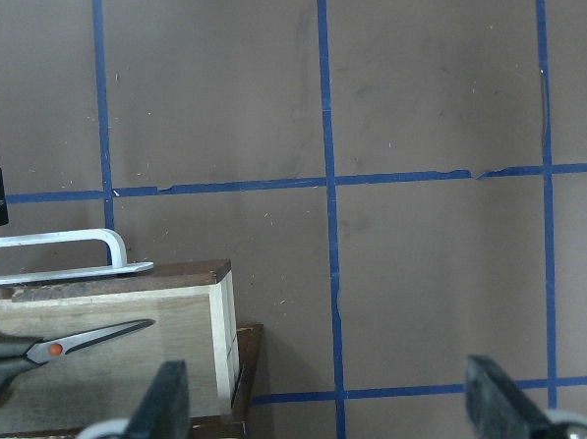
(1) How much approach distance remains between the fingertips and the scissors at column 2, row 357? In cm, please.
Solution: Roughly 19.3 cm ahead of the tips.
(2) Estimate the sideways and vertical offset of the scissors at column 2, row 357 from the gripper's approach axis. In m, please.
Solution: Shift 0.243 m to the left and 0.086 m down.
